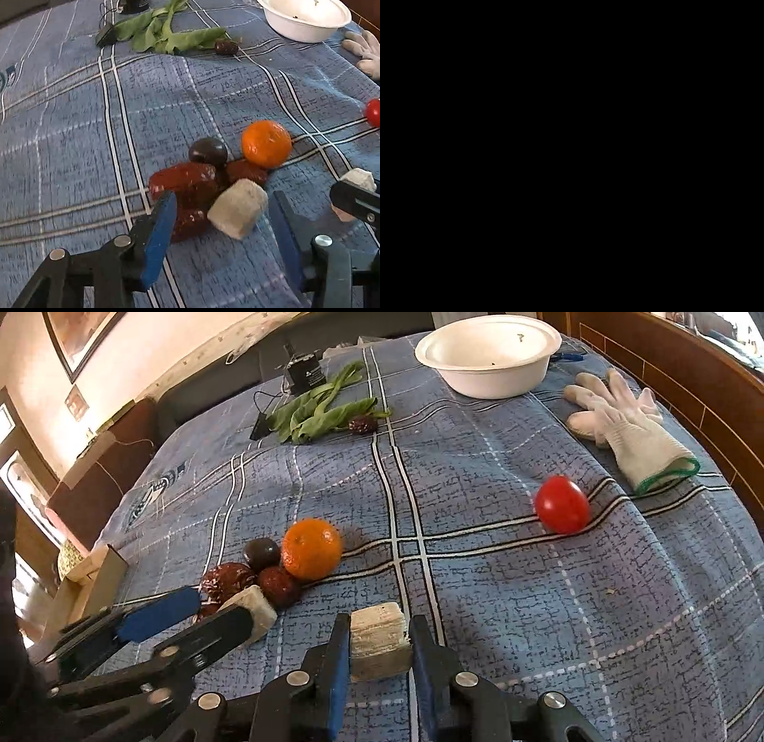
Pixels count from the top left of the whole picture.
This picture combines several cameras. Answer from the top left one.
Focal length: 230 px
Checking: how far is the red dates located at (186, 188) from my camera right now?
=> 5.3 in, roughly.
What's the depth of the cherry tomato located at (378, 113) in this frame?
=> 6.6 in from the camera.
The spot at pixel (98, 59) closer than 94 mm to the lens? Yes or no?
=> No
